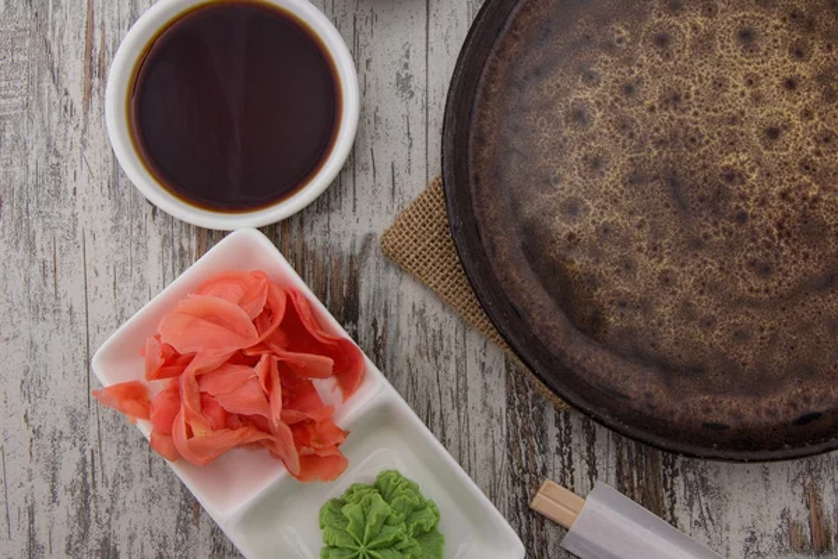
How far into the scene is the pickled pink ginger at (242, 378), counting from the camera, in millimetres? The pickled pink ginger at (242, 378) sits about 368 mm away.
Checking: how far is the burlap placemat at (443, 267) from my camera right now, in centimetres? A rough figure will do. It's roughly 41 cm from the lens.
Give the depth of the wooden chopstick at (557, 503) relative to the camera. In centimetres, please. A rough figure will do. The depth is 41 cm.
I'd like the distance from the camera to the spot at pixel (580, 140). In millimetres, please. About 357 mm.
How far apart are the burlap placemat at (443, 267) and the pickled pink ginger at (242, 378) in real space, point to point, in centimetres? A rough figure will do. It's about 8 cm.
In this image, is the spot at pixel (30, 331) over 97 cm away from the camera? no
